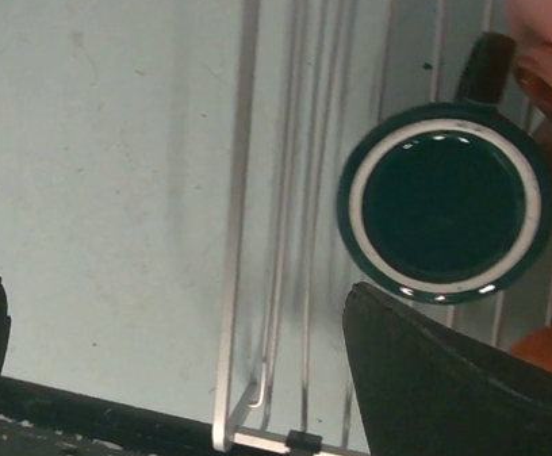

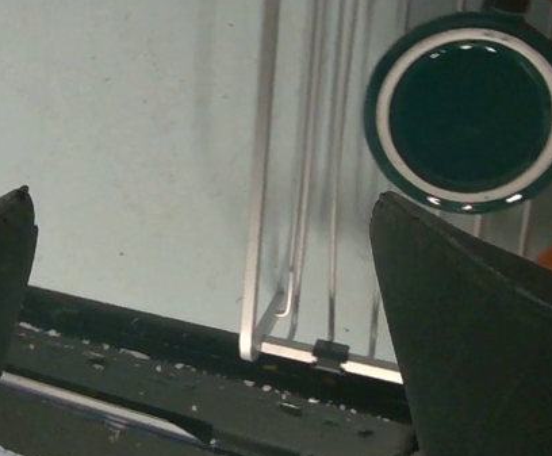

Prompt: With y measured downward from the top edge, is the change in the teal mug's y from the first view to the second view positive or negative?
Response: negative

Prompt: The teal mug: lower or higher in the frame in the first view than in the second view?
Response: lower

